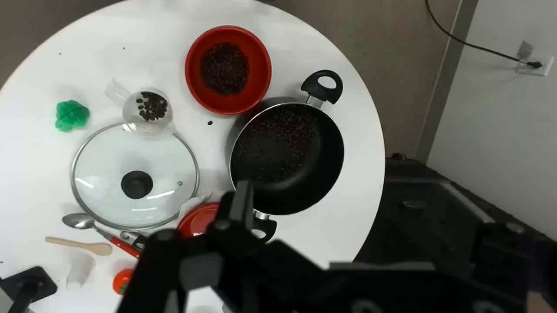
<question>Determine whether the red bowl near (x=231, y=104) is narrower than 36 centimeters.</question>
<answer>yes</answer>
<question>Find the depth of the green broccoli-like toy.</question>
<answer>56.2 centimeters</answer>
